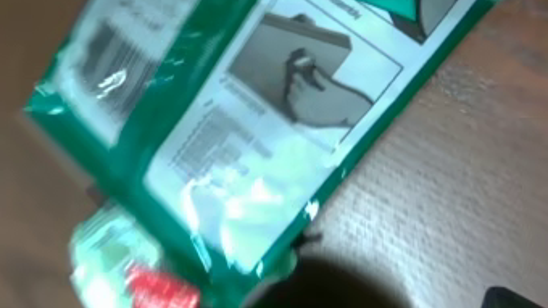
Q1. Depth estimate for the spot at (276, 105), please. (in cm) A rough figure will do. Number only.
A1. 20

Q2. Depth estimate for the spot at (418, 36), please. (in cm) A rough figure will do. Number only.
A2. 18

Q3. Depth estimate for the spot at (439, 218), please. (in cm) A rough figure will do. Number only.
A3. 21

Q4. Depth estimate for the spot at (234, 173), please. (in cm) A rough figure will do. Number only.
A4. 20

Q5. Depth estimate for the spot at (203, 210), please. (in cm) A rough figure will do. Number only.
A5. 21

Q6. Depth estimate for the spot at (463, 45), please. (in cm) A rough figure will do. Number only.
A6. 19

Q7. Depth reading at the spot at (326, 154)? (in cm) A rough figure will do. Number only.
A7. 19

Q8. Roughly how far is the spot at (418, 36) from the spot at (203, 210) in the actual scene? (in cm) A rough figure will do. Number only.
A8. 10

